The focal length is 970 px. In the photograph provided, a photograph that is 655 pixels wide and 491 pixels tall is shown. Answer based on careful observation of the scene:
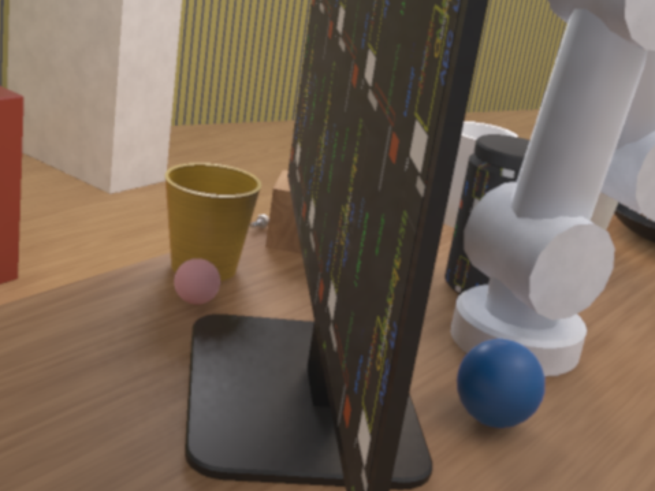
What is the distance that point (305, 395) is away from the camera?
727 millimetres

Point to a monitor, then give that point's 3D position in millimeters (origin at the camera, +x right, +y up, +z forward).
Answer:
[357, 212], at (17, 19, 549)

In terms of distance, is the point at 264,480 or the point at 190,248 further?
the point at 190,248

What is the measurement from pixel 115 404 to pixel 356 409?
26.2 centimetres

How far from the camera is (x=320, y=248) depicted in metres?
0.680

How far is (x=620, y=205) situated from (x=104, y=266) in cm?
156.7

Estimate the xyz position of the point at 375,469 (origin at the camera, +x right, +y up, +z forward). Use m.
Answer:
(0.022, -0.102, 0.444)

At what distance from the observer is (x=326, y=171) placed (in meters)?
0.689

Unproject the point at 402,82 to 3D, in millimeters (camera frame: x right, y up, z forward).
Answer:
(36, 77, 461)

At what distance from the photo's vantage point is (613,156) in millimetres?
835

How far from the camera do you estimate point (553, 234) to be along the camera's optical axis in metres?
0.777

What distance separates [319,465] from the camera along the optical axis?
64.9 centimetres

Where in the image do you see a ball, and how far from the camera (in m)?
[197, 281], 0.837 m

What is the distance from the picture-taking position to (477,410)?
2.362ft

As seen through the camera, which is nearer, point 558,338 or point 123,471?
point 123,471

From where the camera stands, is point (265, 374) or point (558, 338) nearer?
point (265, 374)

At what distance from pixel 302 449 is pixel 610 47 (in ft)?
1.260

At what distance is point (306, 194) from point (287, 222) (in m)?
0.204

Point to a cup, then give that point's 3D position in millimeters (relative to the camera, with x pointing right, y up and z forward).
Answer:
(208, 215), at (-106, 27, 868)

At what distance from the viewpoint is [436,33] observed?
40.3 centimetres
